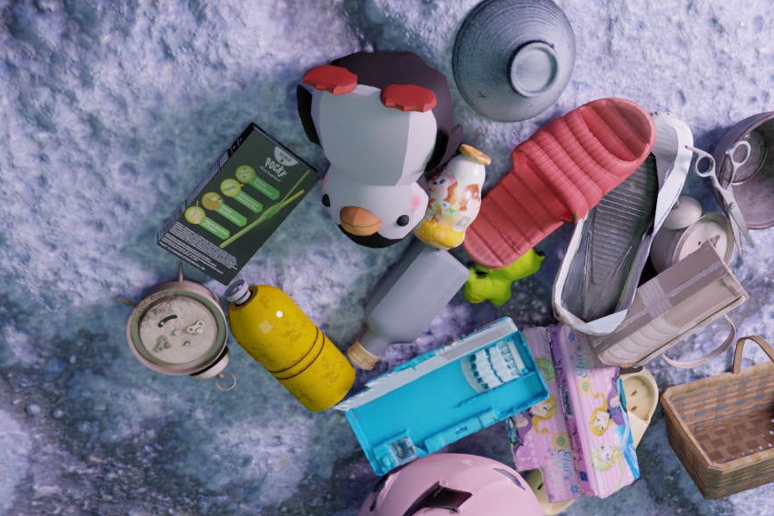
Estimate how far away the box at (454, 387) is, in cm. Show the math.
Edge pixels: (356, 436), (532, 355)
Real size: about 22.3 cm
Apparent size = sqrt((532 - 356)^2 + (436 - 355)^2) = 194 px
Focal length: about 810 px
Depth = focal length * real size / apparent size = 810 * 22.3 / 194 = 93.1 cm
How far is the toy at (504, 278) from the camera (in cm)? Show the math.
Edge pixels: (463, 288), (538, 269)
Real size: about 9.0 cm
Apparent size = sqrt((538 - 463)^2 + (288 - 269)^2) = 77 px
Depth = focal length * real size / apparent size = 810 * 9.0 / 77 = 94.7 cm
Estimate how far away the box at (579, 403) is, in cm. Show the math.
Edge pixels: (551, 325), (587, 495)
Real size: about 21.4 cm
Apparent size = sqrt((587 - 551)^2 + (495 - 325)^2) = 174 px
Depth = focal length * real size / apparent size = 810 * 21.4 / 174 = 99.6 cm
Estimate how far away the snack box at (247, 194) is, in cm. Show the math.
Edge pixels: (287, 147), (187, 263)
Real size: about 15.1 cm
Apparent size = sqrt((287 - 187)^2 + (263 - 147)^2) = 153 px
Depth = focal length * real size / apparent size = 810 * 15.1 / 153 = 79.9 cm
